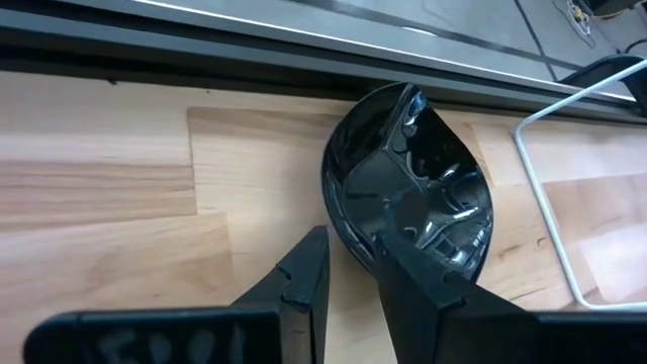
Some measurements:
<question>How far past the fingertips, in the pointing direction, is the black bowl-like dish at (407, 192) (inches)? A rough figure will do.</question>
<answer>around 1 inch</answer>
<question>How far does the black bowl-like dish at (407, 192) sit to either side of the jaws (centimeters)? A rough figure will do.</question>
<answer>right 2 centimeters</answer>
